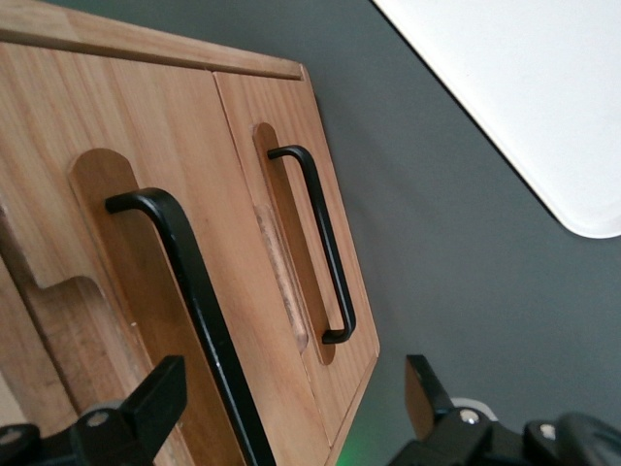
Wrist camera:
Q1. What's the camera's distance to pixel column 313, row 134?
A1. It's roughly 14.8in from the lens.

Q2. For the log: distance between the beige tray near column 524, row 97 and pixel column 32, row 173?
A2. It's about 13.9in.

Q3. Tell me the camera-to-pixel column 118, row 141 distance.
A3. Close to 6.7in.

